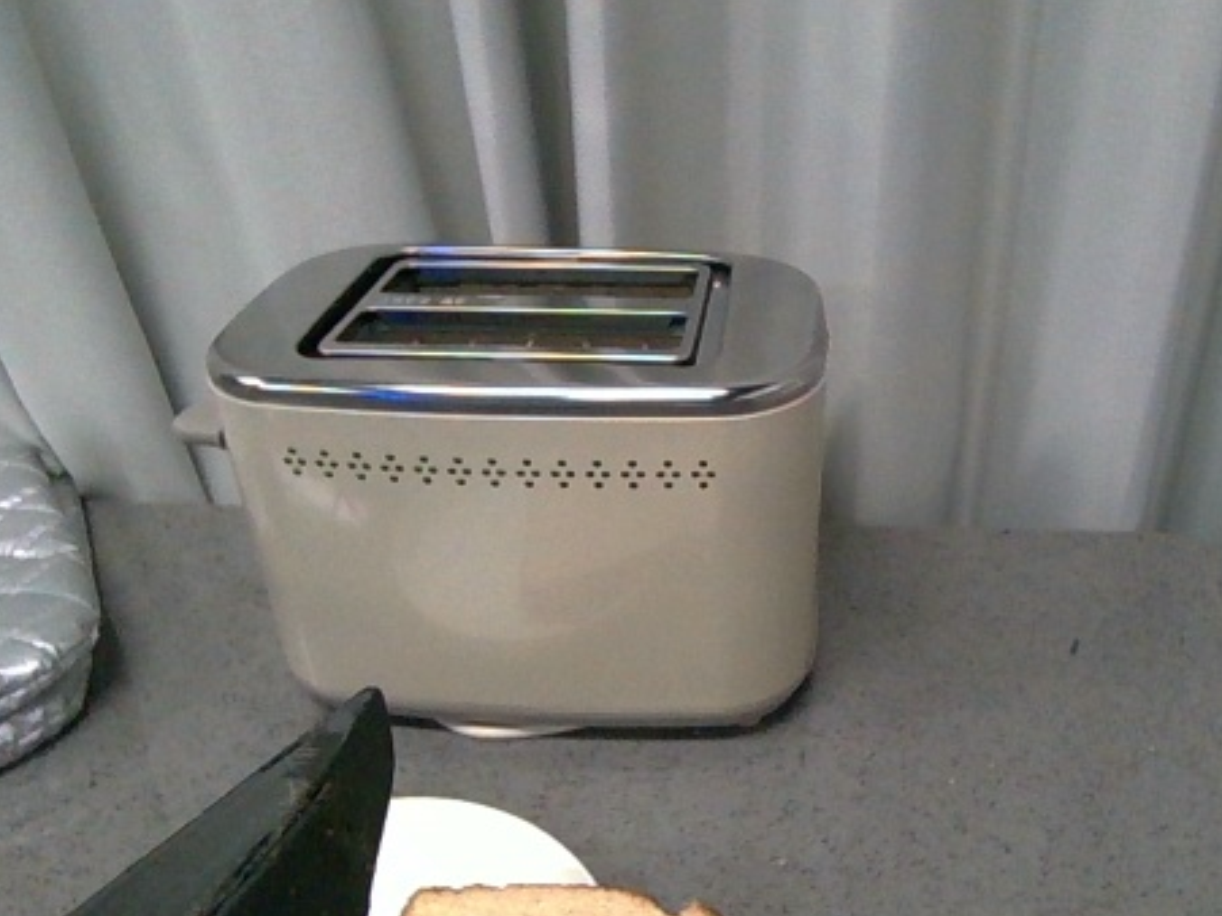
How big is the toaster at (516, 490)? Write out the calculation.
Real span ≈ 23.3 cm
Endpoints: (242, 490), (819, 490)
Apparent span = 819 - 242 = 577 px
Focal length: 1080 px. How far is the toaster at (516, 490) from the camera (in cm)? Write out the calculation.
Distance = focal length × real span / apparent span = 1080 × 23.3 / 577 = 43.6 cm
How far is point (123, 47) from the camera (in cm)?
56.4
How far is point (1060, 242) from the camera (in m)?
0.580
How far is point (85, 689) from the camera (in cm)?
50.8
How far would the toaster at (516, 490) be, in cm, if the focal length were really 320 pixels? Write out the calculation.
Distance = focal length × real span / apparent span = 320 × 23.3 / 577 = 12.9 cm
